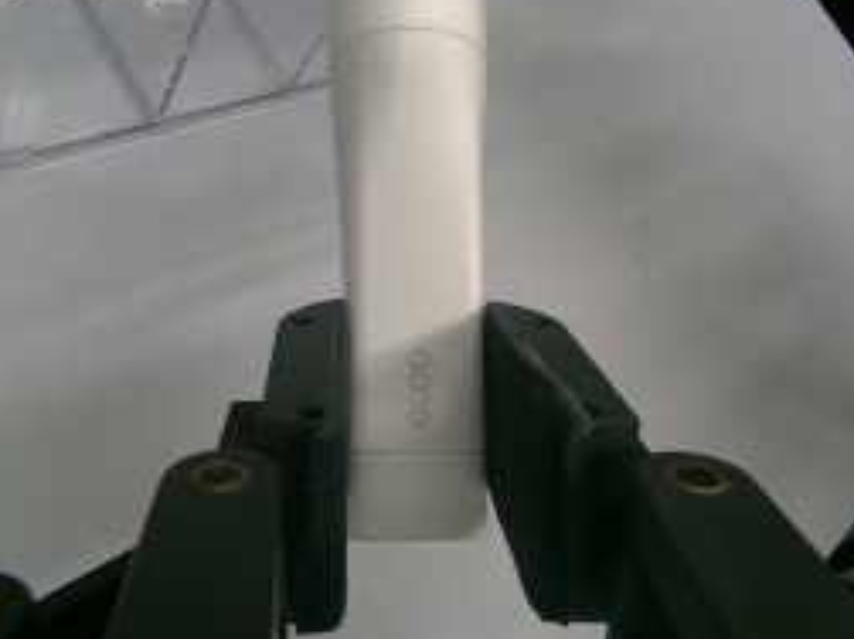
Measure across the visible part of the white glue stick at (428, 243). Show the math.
Real size: about 1.9 cm
Edges: (345, 248), (481, 241)
Apparent size = sqrt((481 - 345)^2 + (248 - 241)^2) = 136 px
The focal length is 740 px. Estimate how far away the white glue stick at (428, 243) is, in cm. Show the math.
Distance from the camera = focal length * real size / apparent size = 740 * 1.9 / 136 = 10.3 cm
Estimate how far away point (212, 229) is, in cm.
18.0
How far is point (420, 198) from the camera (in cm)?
10.1
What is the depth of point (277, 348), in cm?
9.5
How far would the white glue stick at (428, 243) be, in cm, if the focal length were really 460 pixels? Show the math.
Distance from the camera = focal length * real size / apparent size = 460 * 1.9 / 136 = 6.4 cm
